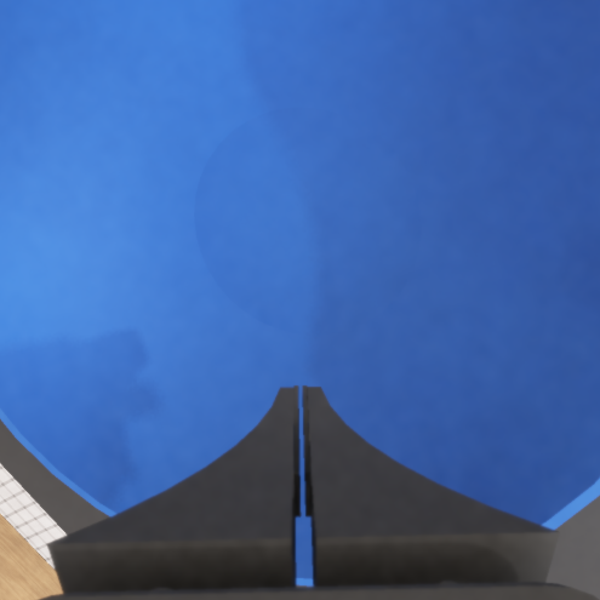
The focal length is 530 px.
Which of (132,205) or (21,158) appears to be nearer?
(21,158)

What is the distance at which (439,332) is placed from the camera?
0.556ft

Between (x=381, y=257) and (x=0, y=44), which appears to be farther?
(x=381, y=257)

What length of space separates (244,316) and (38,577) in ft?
4.793

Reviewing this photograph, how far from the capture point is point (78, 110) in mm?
153

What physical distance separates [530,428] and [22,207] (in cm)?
15.9

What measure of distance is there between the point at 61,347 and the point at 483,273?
0.136 metres

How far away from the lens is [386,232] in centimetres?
16.6

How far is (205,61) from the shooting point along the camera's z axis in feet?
0.500

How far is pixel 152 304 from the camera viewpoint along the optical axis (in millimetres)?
188

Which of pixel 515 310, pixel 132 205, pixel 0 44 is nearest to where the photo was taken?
pixel 0 44

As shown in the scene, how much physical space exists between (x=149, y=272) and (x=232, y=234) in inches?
1.29

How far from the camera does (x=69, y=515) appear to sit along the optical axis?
0.266 m

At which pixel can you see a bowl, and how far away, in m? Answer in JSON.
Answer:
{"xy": [307, 222], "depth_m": 0.171}

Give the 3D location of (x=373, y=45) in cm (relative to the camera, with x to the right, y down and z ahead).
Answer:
(1.9, -6.7, 14.0)

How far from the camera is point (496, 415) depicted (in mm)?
152

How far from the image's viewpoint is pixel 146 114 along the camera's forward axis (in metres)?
0.161

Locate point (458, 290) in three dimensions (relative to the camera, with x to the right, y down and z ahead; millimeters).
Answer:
(49, -3, 164)
